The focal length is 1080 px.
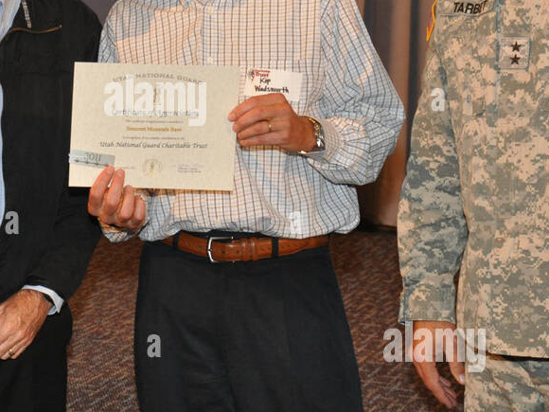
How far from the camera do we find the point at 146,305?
8.31 feet

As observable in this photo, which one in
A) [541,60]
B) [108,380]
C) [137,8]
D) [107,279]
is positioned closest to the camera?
[541,60]

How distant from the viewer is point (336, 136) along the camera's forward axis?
2.47 metres

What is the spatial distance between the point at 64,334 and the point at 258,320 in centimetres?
46

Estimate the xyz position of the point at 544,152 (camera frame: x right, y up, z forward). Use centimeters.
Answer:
(54, 11, 222)

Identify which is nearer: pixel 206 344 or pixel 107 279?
pixel 206 344

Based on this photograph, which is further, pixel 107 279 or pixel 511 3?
pixel 107 279

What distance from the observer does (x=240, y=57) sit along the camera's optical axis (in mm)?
2526

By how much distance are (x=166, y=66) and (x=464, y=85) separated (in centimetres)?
64

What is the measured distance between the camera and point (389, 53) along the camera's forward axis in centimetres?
678

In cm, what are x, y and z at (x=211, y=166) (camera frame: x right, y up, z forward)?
(-14, 9, 232)

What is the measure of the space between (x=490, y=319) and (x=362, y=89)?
63 centimetres

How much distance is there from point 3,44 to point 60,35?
16cm

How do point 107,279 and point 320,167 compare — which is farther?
point 107,279

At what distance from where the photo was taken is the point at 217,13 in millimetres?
2541

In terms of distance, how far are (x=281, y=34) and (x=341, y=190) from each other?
0.40 meters

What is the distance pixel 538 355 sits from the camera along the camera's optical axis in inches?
87.2

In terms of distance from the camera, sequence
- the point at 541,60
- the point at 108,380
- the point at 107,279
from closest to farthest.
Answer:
the point at 541,60 < the point at 108,380 < the point at 107,279

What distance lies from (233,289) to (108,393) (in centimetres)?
159

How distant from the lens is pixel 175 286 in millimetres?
2487

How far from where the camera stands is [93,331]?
4.68 meters

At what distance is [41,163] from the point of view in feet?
7.97

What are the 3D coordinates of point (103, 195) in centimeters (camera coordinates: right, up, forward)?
(-37, 2, 231)
